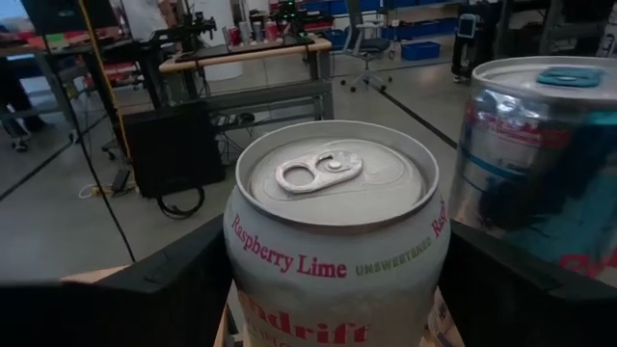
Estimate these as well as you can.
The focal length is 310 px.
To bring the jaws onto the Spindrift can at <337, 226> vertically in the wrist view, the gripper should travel 2.0 cm up.
